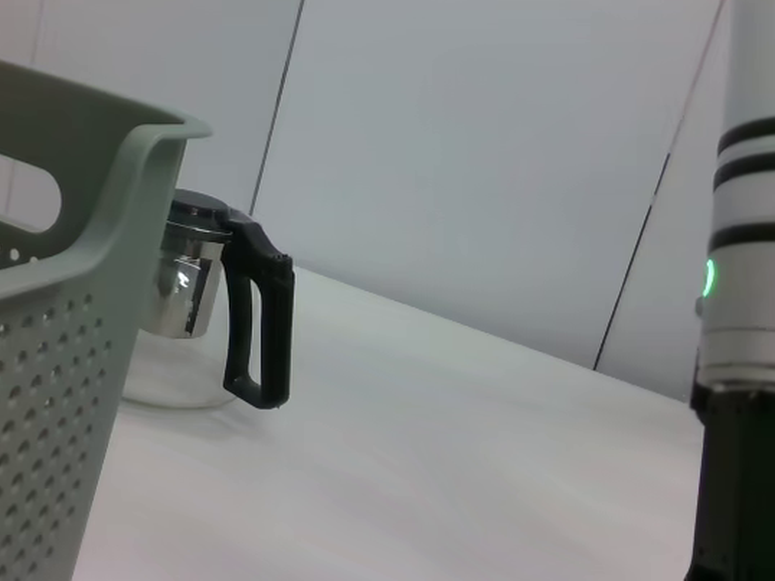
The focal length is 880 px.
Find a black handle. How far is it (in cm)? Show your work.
Pixel: (251, 257)
Edge pixels: (257, 224), (257, 407)
Apparent size = 407 − 224 = 183 px
True size ≈ 10.7 cm
Distance = focal length × true size ÷ apparent size = 880 × 10.7 ÷ 183 = 51.5 cm
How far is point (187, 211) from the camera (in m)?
0.506
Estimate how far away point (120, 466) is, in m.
0.448
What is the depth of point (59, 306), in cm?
24.4
